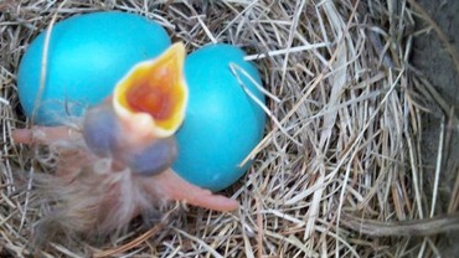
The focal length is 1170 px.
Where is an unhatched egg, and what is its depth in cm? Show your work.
Position in the image: (83, 62)
Endpoints: (20, 101), (153, 21)
Apparent span = √((153 − 20)² + (101 − 21)²) = 155 px
True span ≈ 2.7 cm
Distance = focal length × true span / apparent span = 1170 × 2.7 / 155 = 20.4 cm
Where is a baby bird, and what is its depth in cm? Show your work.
Position in the image: (119, 154)
Endpoints: (45, 238), (184, 47)
Apparent span = √((184 − 45)² + (238 − 47)²) = 236 px
True span ≈ 4.0 cm
Distance = focal length × true span / apparent span = 1170 × 4.0 / 236 = 19.8 cm
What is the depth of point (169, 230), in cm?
22.1
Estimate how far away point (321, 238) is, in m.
0.22
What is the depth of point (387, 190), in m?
0.21
